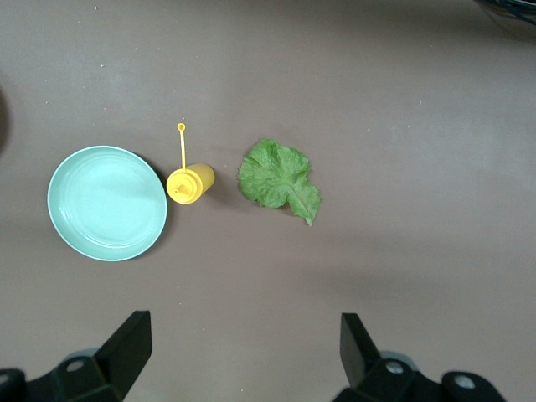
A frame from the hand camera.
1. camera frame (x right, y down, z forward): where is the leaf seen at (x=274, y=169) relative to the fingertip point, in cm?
(1.8, -11.5, 37.8)
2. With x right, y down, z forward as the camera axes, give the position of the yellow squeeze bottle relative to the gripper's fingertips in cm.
(-9.2, -8.6, 24.8)
